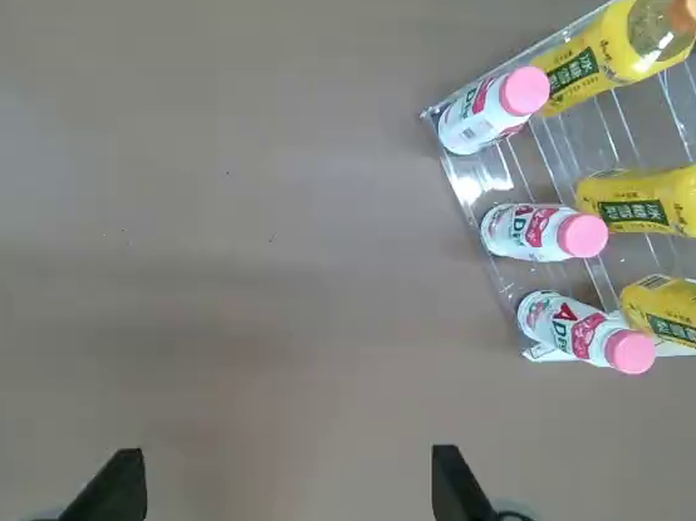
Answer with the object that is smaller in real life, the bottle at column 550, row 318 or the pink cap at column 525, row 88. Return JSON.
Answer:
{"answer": "pink cap"}
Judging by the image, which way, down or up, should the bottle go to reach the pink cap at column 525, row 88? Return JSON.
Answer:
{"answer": "up"}
